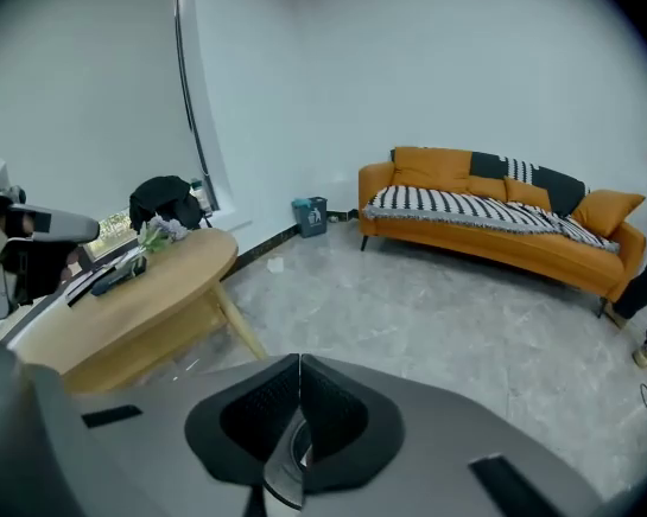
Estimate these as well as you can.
<question>What is the Euclidean distance between point (378, 356) and point (194, 325) in centimetres? Just the number.</question>
<answer>57.5</answer>
<question>What is the Euclidean distance between point (316, 180) and point (227, 249) in centimetres? Just the number.</question>
<answer>146.1</answer>
<question>What is the Euclidean distance between point (305, 235) and point (216, 288) in centimetres? Just the number.</question>
<answer>118.6</answer>
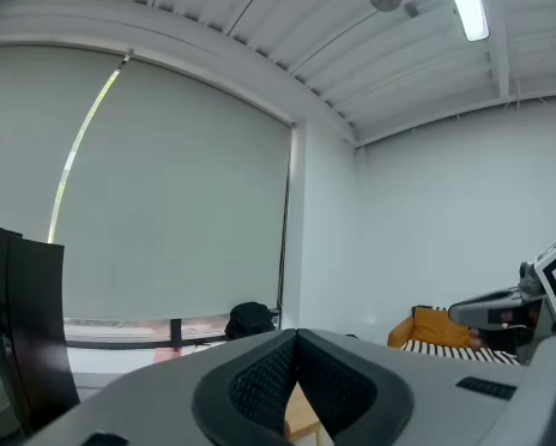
<question>What is the Euclidean distance between point (151, 149) and point (343, 258) in centimetres? Just the number.</question>
<answer>196.2</answer>
<question>What is the Euclidean distance between point (230, 248) and point (406, 187) in centimetres? Just the number.</question>
<answer>198.9</answer>
<question>What is the Euclidean distance between point (295, 85) and point (354, 284) in centimetres? Just the number.</question>
<answer>229.7</answer>
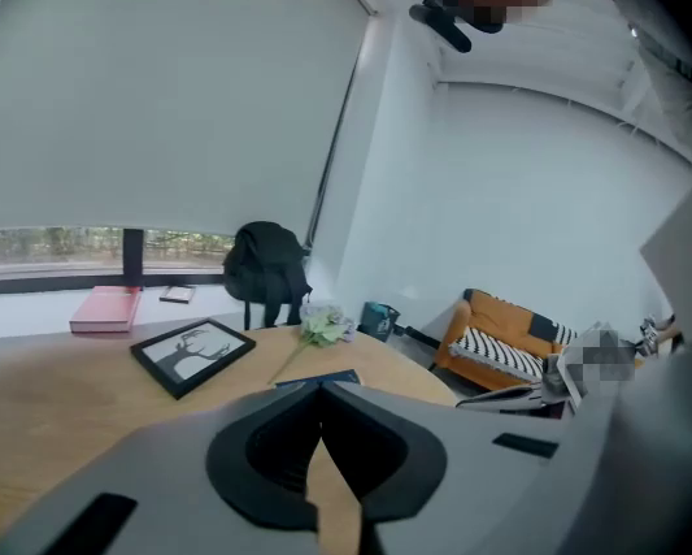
<question>What is the Euclidean distance between point (344, 176) and point (249, 382) in centimetres? Just the number.</question>
<answer>111.2</answer>
<question>What is the Euclidean distance between point (435, 154) and point (203, 338) in centimetres? Just the number.</question>
<answer>225.4</answer>
<question>What is the Euclidean distance between point (214, 346) and point (269, 420) in centimetres? Just the number.</question>
<answer>35.1</answer>
